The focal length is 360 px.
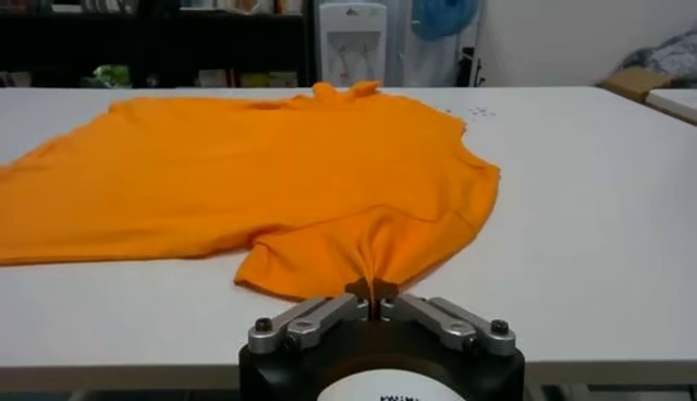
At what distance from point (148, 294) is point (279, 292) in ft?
0.288

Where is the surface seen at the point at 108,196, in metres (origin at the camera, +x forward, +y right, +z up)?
(0.342, -0.236, 0.005)

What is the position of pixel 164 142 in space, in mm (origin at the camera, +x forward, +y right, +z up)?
(458, -242, 77)

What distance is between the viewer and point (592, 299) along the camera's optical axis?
0.236 m

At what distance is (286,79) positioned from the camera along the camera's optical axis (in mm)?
1911

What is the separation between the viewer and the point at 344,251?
26.0 cm

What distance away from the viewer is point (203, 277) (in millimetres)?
253

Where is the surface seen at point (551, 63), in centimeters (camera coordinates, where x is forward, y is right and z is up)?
(203.7, 114.6, 79.5)

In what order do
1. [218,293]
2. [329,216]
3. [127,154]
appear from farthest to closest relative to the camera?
[127,154] → [329,216] → [218,293]

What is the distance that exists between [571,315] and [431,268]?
0.092 m

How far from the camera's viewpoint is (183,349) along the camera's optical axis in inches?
7.98

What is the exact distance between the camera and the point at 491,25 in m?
1.922

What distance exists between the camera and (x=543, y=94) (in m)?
0.657

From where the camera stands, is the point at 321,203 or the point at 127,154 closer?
the point at 321,203

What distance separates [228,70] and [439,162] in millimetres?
1812

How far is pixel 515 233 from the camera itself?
0.297 meters

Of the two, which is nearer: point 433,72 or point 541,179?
point 541,179

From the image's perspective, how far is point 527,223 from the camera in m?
0.309

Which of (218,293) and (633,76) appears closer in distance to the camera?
(218,293)

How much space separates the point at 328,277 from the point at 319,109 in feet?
1.188

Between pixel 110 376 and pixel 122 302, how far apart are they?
0.050 metres

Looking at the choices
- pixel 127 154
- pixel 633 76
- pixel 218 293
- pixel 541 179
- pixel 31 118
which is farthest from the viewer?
pixel 633 76
